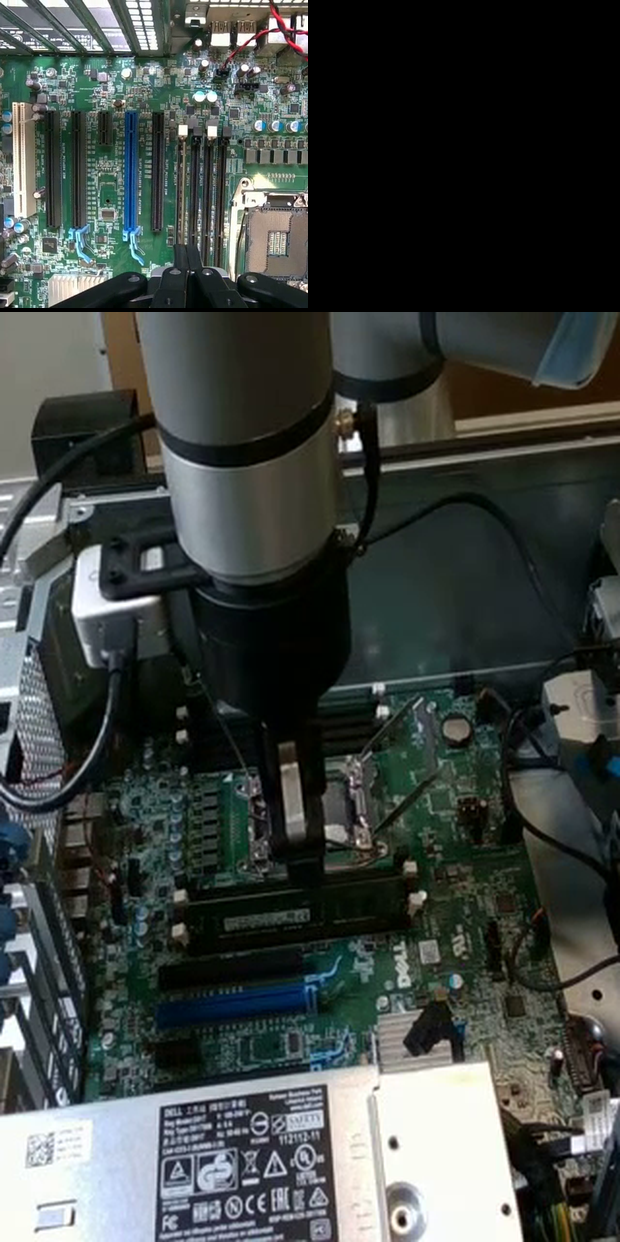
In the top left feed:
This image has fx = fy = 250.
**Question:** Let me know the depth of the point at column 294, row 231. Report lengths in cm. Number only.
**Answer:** 19

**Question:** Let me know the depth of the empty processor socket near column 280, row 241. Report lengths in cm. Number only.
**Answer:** 19

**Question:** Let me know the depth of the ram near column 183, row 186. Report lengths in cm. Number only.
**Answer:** 20

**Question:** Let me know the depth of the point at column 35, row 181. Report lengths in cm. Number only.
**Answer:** 20

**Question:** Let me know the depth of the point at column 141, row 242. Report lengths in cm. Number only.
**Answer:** 20

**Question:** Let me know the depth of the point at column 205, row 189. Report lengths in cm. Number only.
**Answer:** 20

